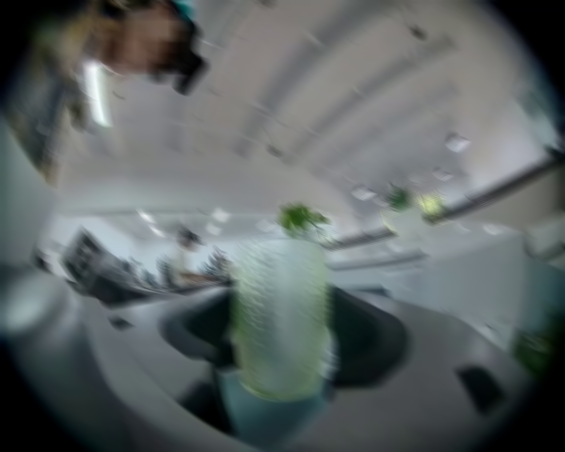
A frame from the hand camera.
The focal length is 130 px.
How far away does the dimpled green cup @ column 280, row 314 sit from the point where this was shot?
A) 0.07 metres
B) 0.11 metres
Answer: A)
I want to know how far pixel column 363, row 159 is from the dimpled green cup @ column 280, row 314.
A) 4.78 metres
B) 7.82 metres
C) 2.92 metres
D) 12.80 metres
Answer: A)
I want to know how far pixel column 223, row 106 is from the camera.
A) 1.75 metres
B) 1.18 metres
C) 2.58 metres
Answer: A)
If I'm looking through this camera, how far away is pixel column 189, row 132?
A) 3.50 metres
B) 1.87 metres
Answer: B)
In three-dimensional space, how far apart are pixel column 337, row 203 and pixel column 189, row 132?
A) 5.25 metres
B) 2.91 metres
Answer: A)
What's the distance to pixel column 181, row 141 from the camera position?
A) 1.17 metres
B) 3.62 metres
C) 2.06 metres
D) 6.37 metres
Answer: C)
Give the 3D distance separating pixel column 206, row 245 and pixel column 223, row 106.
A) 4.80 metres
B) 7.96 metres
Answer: A)
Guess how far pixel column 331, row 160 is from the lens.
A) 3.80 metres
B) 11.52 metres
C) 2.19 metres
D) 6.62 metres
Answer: A)
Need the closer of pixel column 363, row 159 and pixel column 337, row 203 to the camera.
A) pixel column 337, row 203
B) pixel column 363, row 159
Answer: B)
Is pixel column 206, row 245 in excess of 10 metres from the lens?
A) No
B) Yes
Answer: A)
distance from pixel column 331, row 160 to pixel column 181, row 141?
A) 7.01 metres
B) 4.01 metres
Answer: B)
